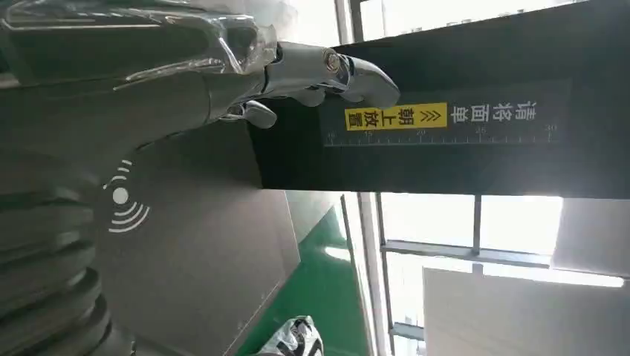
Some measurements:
depth reading for the point at x=102, y=198 ... 22.3 cm
camera depth of the point at x=275, y=17 ... 46.4 cm
camera depth of the point at x=122, y=318 ... 23.1 cm
est. distance the point at x=255, y=132 to the point at x=296, y=36 ... 25.5 cm
